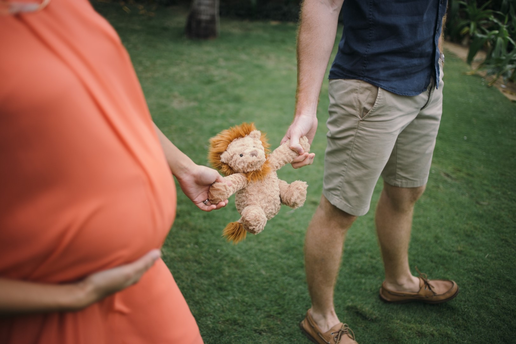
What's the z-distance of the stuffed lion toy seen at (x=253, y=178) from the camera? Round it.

The stuffed lion toy seen at (x=253, y=178) sits about 112 cm away.

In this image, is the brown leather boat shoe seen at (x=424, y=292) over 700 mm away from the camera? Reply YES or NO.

YES.

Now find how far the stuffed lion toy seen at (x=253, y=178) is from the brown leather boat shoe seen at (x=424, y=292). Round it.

Around 90 cm.

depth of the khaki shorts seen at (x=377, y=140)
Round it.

Estimated at 121 cm.

